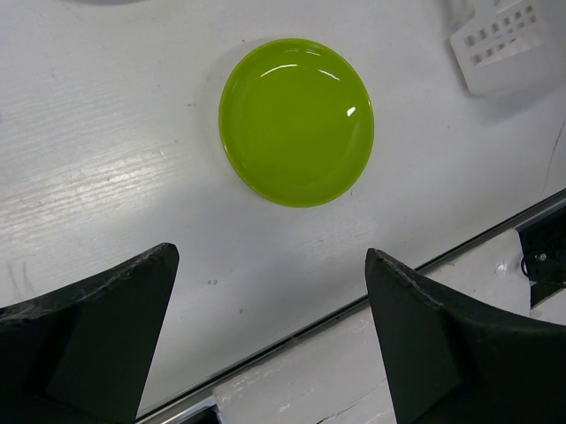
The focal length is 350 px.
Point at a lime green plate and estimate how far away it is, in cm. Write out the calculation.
Location: (296, 119)
Endpoints: (296, 38), (296, 207)
Apparent span = 207 - 38 = 169 px
Actual span ≈ 15.1 cm
Distance from the camera = focal length × actual span / apparent span = 350 × 15.1 / 169 = 31.3 cm
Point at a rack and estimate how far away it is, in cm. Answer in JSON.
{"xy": [500, 40], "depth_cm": 39.1}
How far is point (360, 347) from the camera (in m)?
0.370
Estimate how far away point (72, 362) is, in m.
0.078
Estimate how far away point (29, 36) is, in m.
0.260
